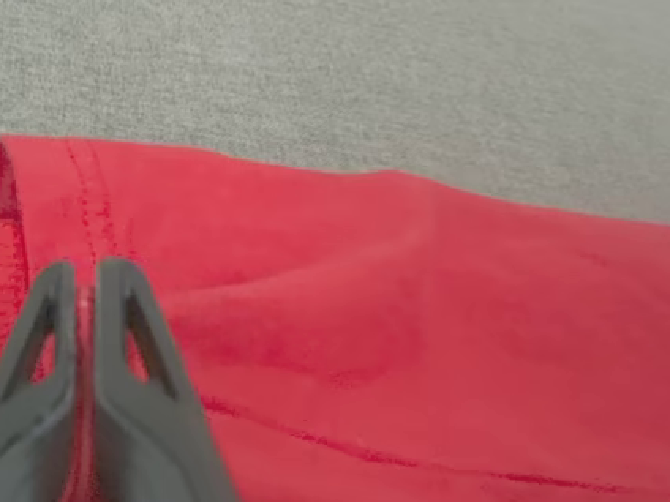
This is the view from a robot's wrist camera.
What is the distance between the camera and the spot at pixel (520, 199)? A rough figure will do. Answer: 250 mm
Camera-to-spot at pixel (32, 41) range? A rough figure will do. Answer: 195 mm
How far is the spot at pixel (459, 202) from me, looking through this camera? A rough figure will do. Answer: 214 mm
